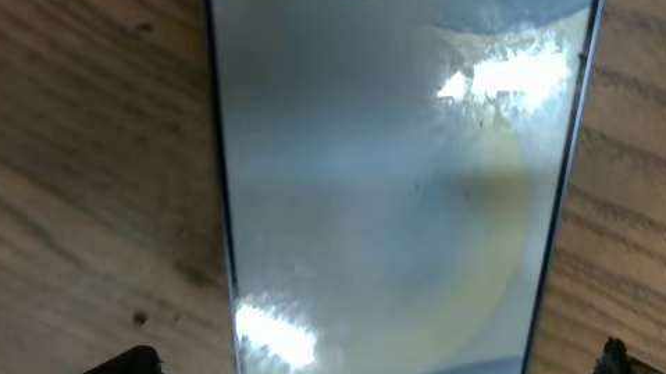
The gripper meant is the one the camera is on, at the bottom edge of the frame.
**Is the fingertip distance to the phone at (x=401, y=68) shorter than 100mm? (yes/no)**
yes

